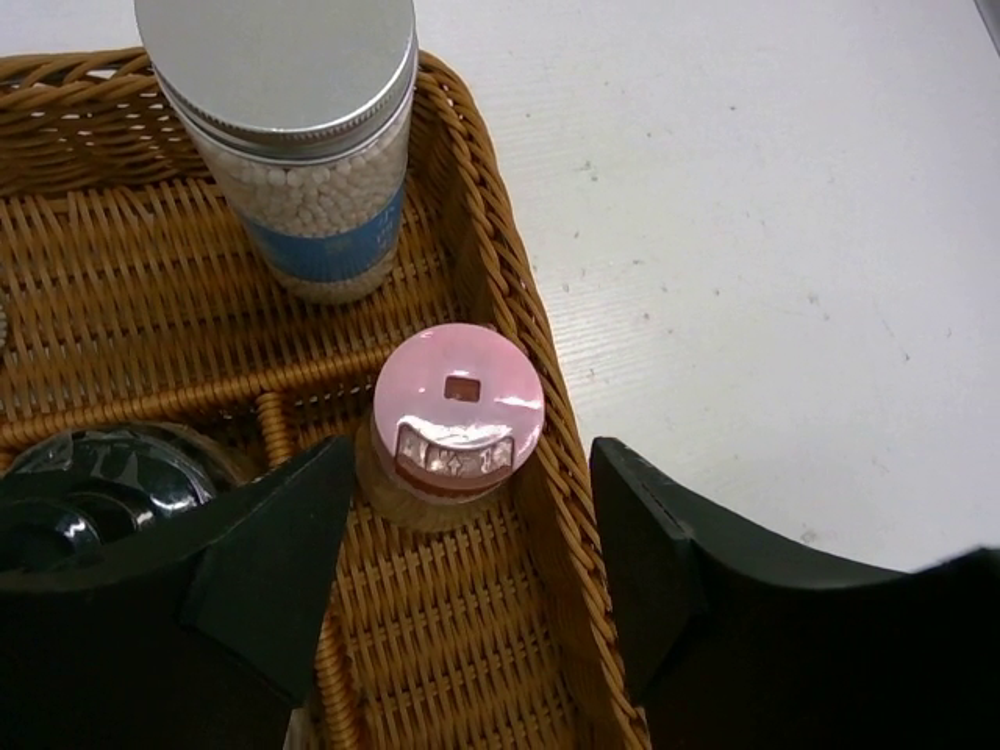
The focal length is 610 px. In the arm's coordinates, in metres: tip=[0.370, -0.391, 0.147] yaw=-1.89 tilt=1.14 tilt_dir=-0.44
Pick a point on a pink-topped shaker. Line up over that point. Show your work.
Pink-topped shaker: at (457, 421)
Going straight down, the gripper lands at: (460, 457)
Offset right in the image: about -0.001 m
Offset up in the image: about 0.009 m
Image right, in the arm's axes = (cos(yaw), sin(yaw)) = (cos(-1.89), sin(-1.89)) = (-0.314, -0.949)
Image up, in the arm's axes = (-sin(yaw), cos(yaw)) = (0.949, -0.314)
Move = offset right * image right + offset up * image up = -0.001 * (-0.314, -0.949) + 0.009 * (0.949, -0.314) = (0.009, -0.002) m
Goal = tip + move = (0.370, -0.391) + (0.009, -0.002) = (0.379, -0.393) m
Distance to move = sqrt(0.009^2 + (-0.002)^2) = 0.009 m
Lined up before the move (within 0.02 m)? 0.009 < 0.02, so yes
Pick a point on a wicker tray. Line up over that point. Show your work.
Wicker tray: at (471, 636)
Going straight down, the gripper lands at: (460, 457)
Offset right in the image: about 0.028 m
Offset up in the image: about -0.061 m
Image right, in the arm's axes = (cos(yaw), sin(yaw)) = (cos(-1.89), sin(-1.89)) = (-0.314, -0.949)
Image up, in the arm's axes = (-sin(yaw), cos(yaw)) = (0.949, -0.314)
Move = offset right * image right + offset up * image up = 0.028 * (-0.314, -0.949) + (-0.061) * (0.949, -0.314) = (-0.067, -0.007) m
Goal = tip + move = (0.370, -0.391) + (-0.067, -0.007) = (0.303, -0.398) m
Distance to move = sqrt((-0.067)^2 + (-0.007)^2) = 0.067 m
Lined up before the move (within 0.02 m)? 0.067 >= 0.02, so no
